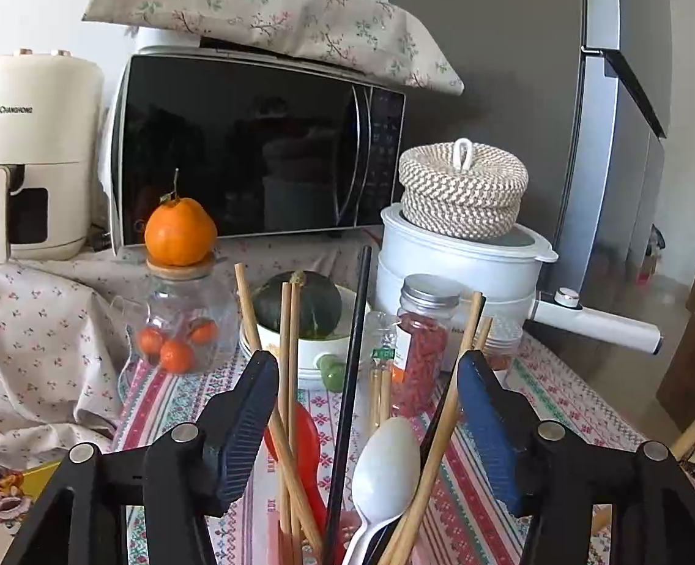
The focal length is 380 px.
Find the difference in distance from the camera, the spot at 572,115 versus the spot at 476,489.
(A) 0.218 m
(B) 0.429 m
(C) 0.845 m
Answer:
(A)
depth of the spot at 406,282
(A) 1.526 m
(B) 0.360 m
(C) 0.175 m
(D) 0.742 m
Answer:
(B)
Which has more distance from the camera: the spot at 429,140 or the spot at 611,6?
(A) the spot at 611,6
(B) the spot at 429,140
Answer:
(B)
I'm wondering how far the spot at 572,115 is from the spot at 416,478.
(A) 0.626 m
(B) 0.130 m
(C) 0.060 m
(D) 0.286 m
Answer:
(A)
